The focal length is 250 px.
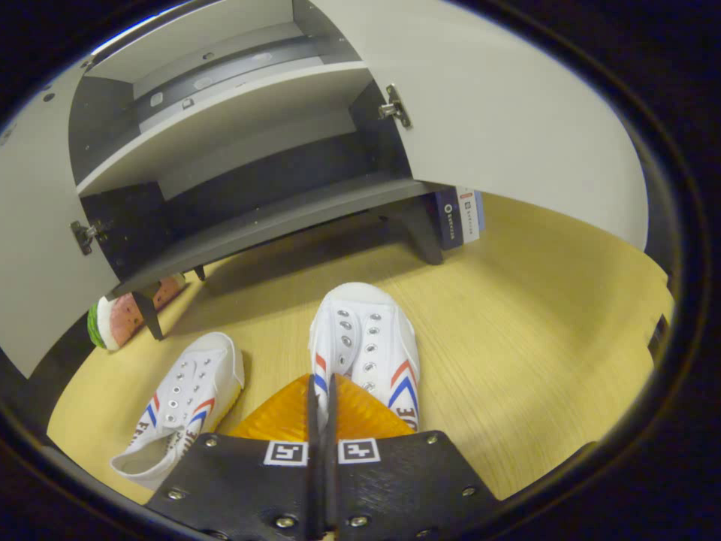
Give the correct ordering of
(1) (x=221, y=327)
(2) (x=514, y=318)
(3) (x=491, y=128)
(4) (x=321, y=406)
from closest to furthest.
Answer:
(4) (x=321, y=406) → (3) (x=491, y=128) → (2) (x=514, y=318) → (1) (x=221, y=327)

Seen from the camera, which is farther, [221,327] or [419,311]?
[221,327]

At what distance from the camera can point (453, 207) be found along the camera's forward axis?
0.323 metres

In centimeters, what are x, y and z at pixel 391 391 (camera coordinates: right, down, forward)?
(2.2, 8.3, 12.9)

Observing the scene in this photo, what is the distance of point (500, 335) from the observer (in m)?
0.190

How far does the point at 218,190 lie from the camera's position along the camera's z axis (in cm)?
42.2

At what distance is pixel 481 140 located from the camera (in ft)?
0.486

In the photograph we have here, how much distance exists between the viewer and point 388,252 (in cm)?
38.6

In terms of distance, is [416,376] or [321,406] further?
[416,376]

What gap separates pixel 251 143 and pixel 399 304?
45.5 cm

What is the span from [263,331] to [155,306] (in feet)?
1.081

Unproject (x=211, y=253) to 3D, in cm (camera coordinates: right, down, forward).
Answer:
(-17.0, -2.3, 23.7)

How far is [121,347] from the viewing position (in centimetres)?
27.7

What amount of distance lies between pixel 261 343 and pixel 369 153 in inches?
17.32

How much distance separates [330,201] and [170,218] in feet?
1.384

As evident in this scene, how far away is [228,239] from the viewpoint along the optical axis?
24.8cm

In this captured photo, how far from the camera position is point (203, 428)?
110 mm

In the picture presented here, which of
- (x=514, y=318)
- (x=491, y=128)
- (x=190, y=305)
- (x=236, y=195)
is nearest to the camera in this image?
(x=491, y=128)

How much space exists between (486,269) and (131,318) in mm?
620

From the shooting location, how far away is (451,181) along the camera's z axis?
21.5 cm

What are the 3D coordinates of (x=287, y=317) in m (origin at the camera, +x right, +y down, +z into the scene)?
(-0.092, 0.068, 0.290)

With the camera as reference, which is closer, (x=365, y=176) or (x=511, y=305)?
(x=511, y=305)

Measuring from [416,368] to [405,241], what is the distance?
11.45 inches
